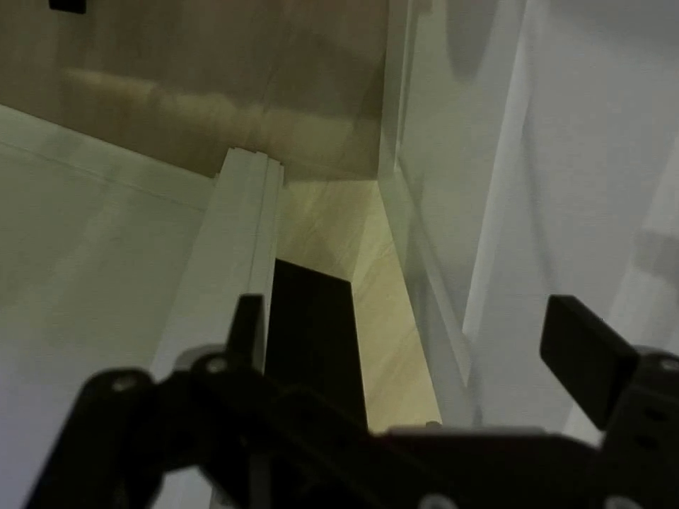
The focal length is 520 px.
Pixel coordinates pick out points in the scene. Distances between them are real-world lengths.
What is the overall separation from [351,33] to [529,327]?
97.2 centimetres

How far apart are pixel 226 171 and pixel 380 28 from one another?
0.496 m

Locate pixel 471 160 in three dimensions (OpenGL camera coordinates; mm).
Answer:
(148, 107, -599)

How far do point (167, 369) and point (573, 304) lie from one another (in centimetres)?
60.5

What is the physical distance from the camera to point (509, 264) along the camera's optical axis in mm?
518

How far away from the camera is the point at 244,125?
53.11 inches

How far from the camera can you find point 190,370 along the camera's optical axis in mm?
112

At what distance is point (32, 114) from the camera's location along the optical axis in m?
1.291

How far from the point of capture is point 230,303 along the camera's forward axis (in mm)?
797

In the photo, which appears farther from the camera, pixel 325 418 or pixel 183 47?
pixel 183 47

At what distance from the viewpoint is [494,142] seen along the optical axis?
52.5cm

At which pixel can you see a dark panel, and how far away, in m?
(312,331), 1.279 m

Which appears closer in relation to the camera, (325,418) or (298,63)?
(325,418)

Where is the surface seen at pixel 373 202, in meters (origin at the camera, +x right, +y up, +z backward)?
(0.094, 0.149, -1.492)

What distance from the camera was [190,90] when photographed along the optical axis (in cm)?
128.8

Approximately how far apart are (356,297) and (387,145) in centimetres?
56.7

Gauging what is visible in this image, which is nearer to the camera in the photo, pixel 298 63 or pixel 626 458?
pixel 626 458

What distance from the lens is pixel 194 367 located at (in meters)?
0.112
